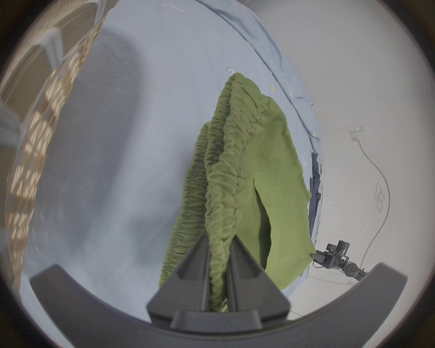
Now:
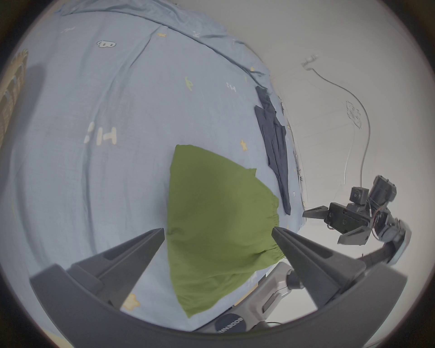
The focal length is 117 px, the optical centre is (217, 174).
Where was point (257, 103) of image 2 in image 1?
[311, 172]
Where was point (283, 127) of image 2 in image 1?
[320, 194]
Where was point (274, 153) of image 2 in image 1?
[309, 224]
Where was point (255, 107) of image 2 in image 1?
[310, 178]
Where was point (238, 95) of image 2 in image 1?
[305, 169]
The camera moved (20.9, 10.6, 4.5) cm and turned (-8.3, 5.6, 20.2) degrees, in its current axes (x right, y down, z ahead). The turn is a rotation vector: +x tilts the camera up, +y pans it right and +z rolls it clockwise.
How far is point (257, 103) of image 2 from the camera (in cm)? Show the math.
In image 1: (311, 172)
Lens distortion: too large to triangulate
Depth by eye ≈ 51.5 cm
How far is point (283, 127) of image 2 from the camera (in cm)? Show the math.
In image 1: (320, 194)
Lens distortion: too large to triangulate
Depth by eye ≈ 66.7 cm
